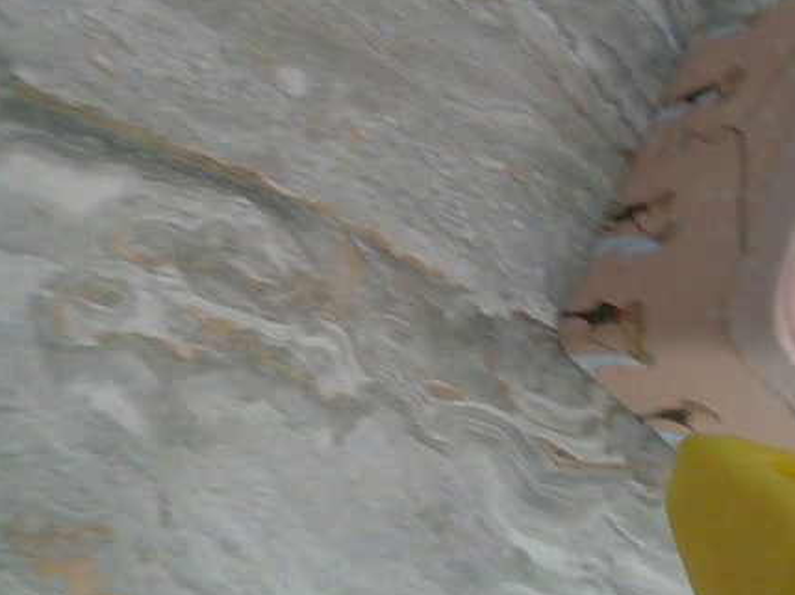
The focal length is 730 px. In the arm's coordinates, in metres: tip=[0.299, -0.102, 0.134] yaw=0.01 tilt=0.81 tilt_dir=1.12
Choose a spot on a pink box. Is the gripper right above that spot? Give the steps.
Pink box: at (725, 312)
Going straight down, the gripper lands at: (125, 432)
Error right in the picture ~ 0.152 m
Error up in the picture ~ 0.031 m
Picture right, in the arm's axes = (cos(yaw), sin(yaw)) = (cos(0.01), sin(0.01)) = (1.000, 0.010)
Picture up, in the arm's axes = (-sin(yaw), cos(yaw)) = (-0.010, 1.000)
Move = error right * picture right + error up * picture up = 0.152 * (1.000, 0.010) + 0.031 * (-0.010, 1.000) = (0.152, 0.033) m
Goal = tip + move = (0.299, -0.102) + (0.152, 0.033) = (0.451, -0.069) m
Distance to move = sqrt(0.152**2 + 0.033**2) = 0.156 m
Lined up (within 0.02 m)? 0.156 >= 0.02, so no
